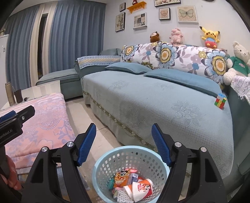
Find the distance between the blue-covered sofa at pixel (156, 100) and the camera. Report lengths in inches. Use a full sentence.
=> The distance between the lens and the blue-covered sofa at pixel (156, 100) is 16.7 inches.
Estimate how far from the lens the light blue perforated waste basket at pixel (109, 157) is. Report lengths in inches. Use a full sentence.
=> The camera is separated from the light blue perforated waste basket at pixel (109, 157) by 13.6 inches.
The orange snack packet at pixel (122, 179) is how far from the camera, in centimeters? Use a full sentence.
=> From the lens, the orange snack packet at pixel (122, 179) is about 33.7 centimeters away.
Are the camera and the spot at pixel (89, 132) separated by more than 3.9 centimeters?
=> Yes
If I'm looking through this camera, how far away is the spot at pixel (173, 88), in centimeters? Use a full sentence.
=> Measured from the camera, the spot at pixel (173, 88) is 53.6 centimeters away.
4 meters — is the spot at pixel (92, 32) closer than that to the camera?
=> Yes
